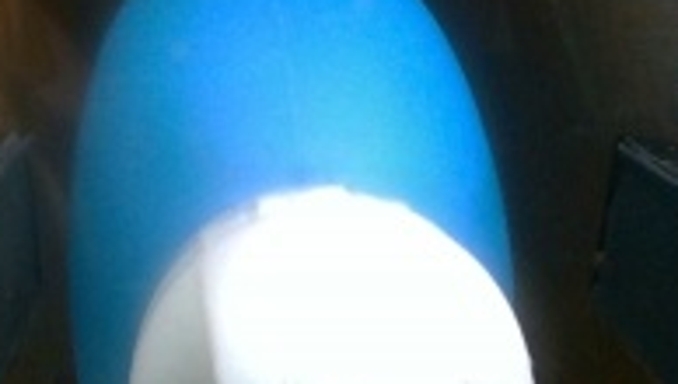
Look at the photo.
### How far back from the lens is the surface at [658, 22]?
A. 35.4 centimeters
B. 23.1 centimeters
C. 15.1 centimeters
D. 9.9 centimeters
D. 9.9 centimeters

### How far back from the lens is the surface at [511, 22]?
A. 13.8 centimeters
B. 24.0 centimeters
A. 13.8 centimeters

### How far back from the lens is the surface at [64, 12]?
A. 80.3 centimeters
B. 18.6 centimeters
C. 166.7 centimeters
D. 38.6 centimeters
B. 18.6 centimeters

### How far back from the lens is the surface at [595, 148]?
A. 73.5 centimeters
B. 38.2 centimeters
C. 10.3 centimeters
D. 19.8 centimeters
C. 10.3 centimeters

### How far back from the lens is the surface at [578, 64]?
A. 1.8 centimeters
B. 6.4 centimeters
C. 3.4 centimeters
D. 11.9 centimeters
D. 11.9 centimeters

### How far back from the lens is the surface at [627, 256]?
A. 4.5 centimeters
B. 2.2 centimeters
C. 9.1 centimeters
C. 9.1 centimeters

